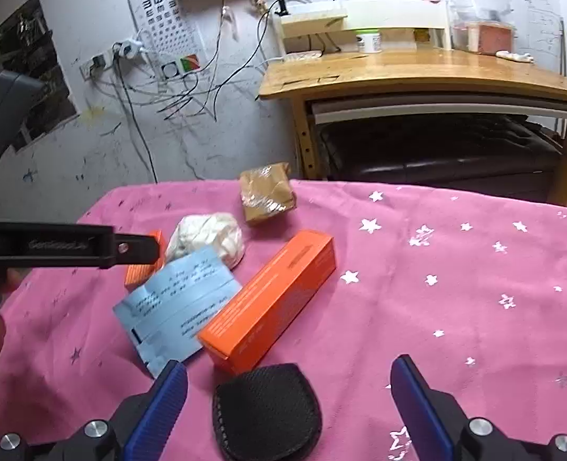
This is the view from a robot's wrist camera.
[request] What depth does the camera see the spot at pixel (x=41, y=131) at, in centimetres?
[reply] 135.6 centimetres
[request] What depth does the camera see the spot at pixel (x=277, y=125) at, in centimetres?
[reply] 142.0 centimetres
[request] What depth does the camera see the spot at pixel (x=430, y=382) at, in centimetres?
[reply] 12.4 centimetres
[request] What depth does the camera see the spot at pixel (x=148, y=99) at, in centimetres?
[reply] 132.7 centimetres
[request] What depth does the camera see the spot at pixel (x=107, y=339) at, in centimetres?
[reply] 18.6 centimetres
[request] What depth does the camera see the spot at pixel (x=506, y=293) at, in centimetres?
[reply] 15.1 centimetres
